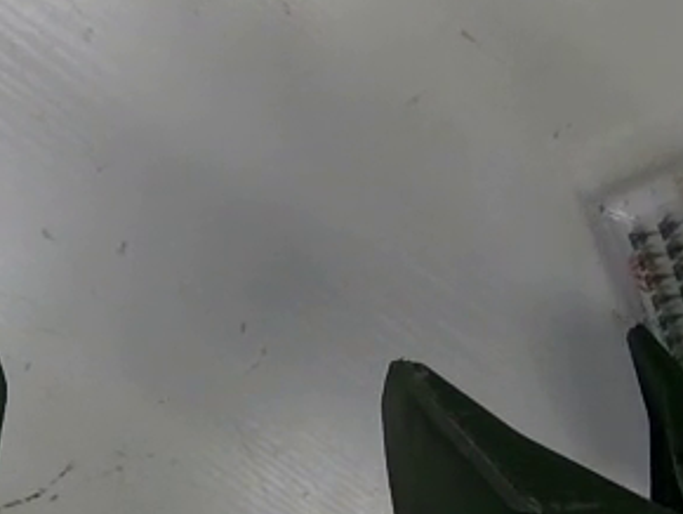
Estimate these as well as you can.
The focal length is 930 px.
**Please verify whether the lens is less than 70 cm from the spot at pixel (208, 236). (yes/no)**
Yes.

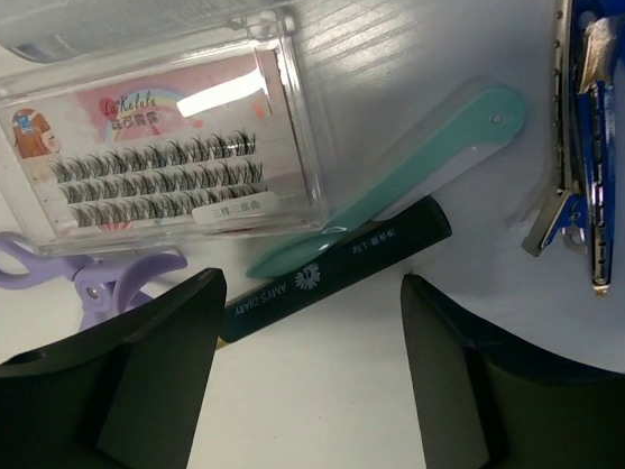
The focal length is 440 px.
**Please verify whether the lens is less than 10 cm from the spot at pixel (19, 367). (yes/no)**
Yes.

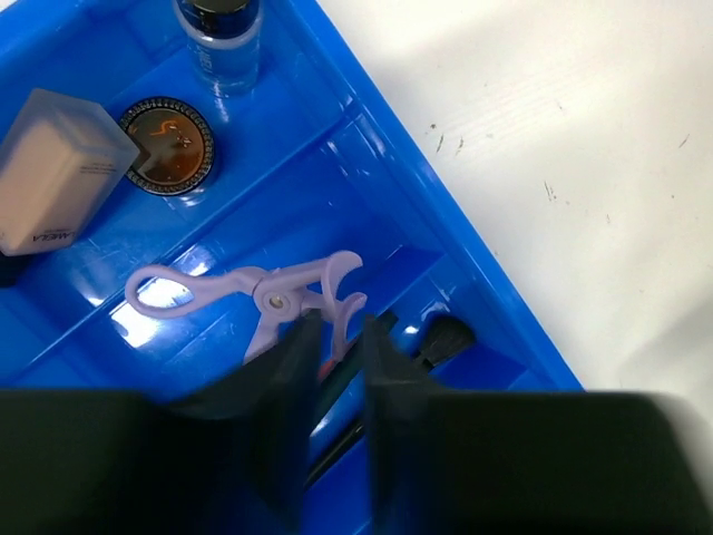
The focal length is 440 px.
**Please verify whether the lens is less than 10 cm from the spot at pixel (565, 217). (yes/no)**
No.

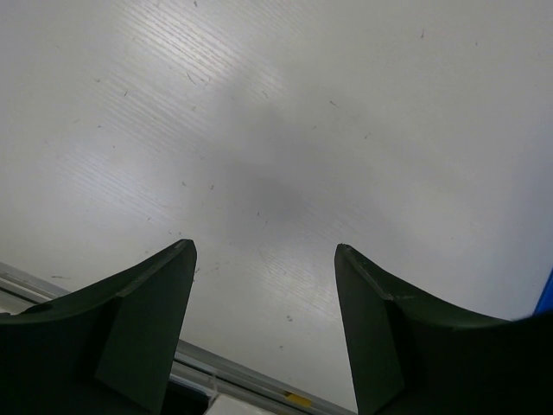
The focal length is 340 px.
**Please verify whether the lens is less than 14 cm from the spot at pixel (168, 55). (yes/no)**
No.

